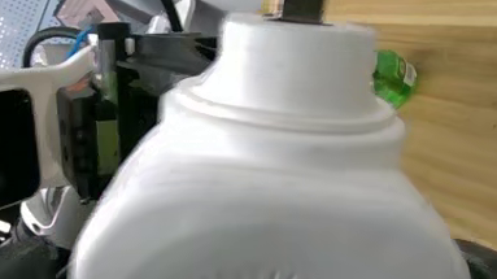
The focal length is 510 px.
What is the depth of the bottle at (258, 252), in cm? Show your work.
Real size: about 5.6 cm
Edge pixels: (81, 235), (467, 274)
Size in the image = sqrt((467 - 81)^2 + (274 - 235)^2) = 388 px
Depth = focal length * real size / size in the image = 510 * 5.6 / 388 = 7.4 cm
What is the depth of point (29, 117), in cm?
16.5
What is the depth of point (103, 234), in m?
0.072
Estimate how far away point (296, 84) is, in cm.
6.7
